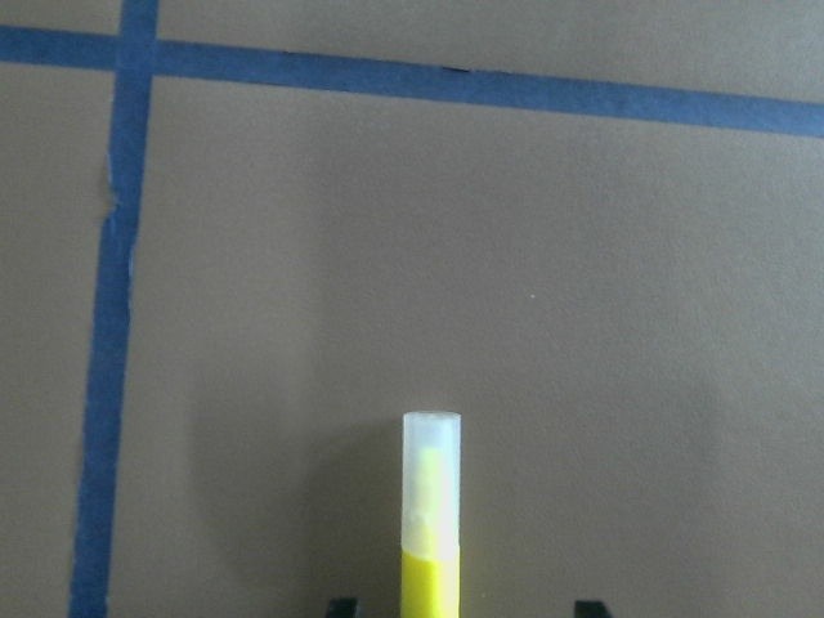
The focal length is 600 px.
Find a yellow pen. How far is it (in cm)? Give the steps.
Location: (430, 550)
Edge pixels: (401, 514), (458, 515)
Size in pixels = sqrt((458 - 401)^2 + (515 - 514)^2) = 57 px
Physical size ≈ 1.5 cm
Depth = focal length * physical size / size in pixels = 600 * 1.5 / 57 = 15.8 cm
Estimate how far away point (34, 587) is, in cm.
16.0
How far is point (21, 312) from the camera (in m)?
0.162
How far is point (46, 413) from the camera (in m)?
0.161
